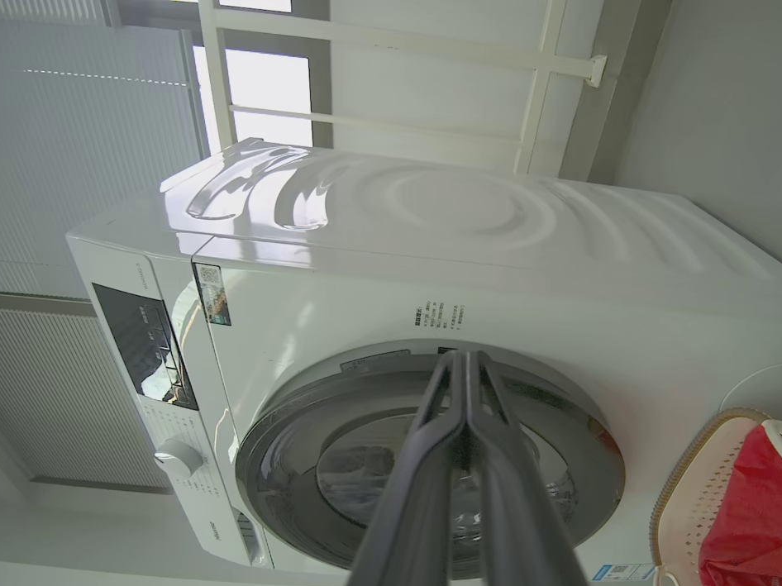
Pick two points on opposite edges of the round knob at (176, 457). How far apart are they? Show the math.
Real size ≈ 5.6 cm
Edges: (162, 443), (192, 473)
Size in the image = √((192 − 162)² + (473 − 443)²) = 42 px
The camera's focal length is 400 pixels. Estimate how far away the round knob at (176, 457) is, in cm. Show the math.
Distance from the camera = focal length × real size / size in the image = 400 × 5.6 / 42 = 53.3 cm
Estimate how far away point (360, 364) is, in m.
0.397
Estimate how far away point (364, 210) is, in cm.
50.1
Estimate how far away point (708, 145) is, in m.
0.726
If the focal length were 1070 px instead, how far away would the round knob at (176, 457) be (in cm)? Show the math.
Distance from the camera = focal length × real size / size in the image = 1070 × 5.6 / 42 = 142.7 cm
